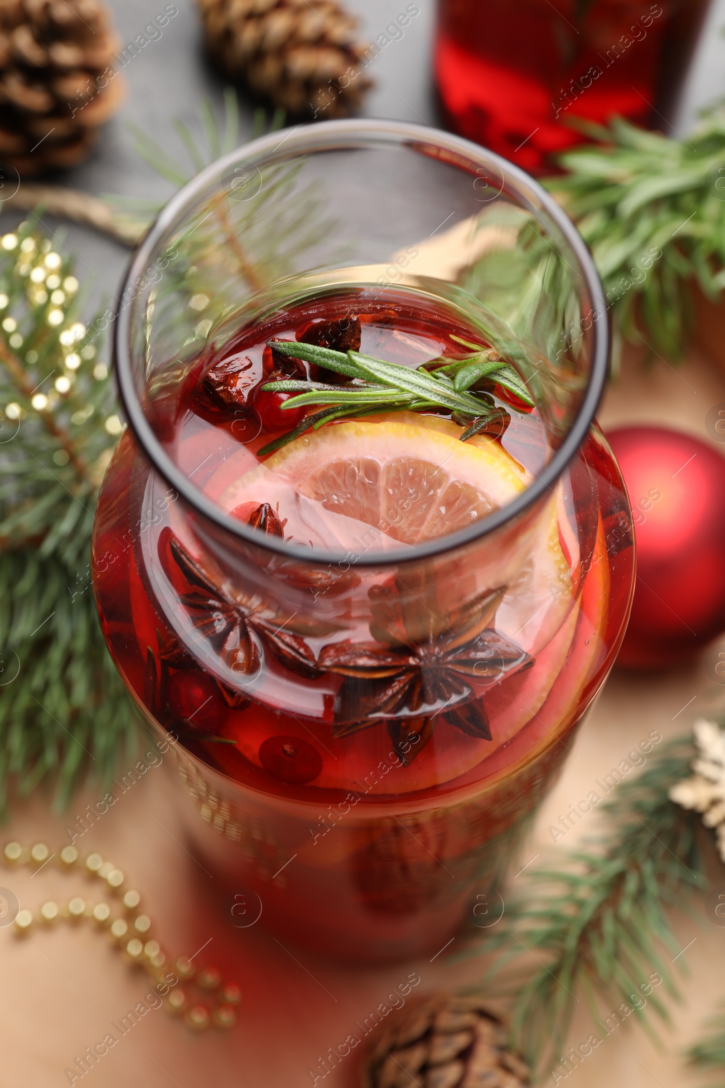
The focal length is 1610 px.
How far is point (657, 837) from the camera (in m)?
0.317
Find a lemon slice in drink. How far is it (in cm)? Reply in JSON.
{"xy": [379, 484], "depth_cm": 25.3}
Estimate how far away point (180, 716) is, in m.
0.248
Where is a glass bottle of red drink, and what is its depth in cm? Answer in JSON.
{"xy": [361, 533], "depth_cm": 24.8}
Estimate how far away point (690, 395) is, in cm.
36.0
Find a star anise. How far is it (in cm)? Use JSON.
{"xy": [420, 667], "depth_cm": 23.9}
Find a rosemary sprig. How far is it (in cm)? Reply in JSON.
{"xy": [396, 387], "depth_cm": 25.7}
